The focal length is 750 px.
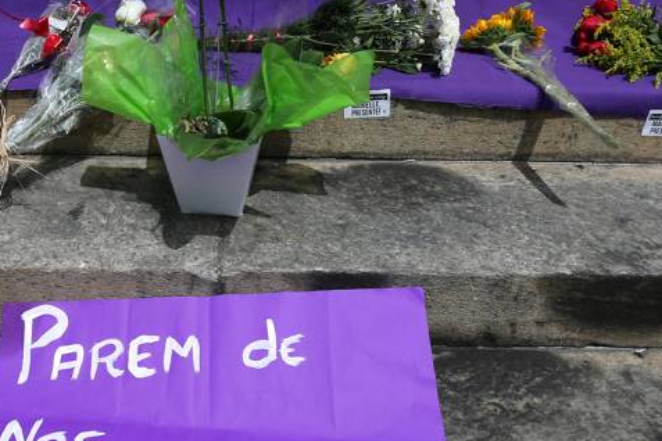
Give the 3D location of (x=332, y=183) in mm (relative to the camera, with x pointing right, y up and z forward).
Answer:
(1, 121, 2444)

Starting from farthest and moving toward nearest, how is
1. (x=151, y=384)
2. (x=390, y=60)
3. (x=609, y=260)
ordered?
(x=390, y=60) > (x=609, y=260) > (x=151, y=384)

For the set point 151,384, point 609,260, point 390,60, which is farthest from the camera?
point 390,60

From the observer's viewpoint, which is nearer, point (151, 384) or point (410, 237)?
point (151, 384)

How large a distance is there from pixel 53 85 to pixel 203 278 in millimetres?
843

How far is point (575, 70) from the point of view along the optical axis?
8.91 feet

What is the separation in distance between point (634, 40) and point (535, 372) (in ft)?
4.03

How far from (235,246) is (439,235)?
0.60 m

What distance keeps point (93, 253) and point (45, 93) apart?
60 cm

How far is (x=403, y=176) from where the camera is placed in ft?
8.28

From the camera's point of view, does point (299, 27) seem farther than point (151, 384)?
Yes

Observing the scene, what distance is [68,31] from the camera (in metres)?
2.46

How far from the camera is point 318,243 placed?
2151 millimetres

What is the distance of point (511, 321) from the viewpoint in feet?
7.18

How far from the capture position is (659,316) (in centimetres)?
222

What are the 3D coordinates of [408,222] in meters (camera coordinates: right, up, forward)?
(0.23, 0.00, 2.28)

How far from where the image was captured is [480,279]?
2.10 m

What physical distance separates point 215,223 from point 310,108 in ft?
1.68

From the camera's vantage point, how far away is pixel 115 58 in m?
1.86

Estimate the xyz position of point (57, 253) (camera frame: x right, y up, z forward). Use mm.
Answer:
(-760, -91, 2037)

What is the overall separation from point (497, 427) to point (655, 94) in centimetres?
126

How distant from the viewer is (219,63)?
2.26 metres
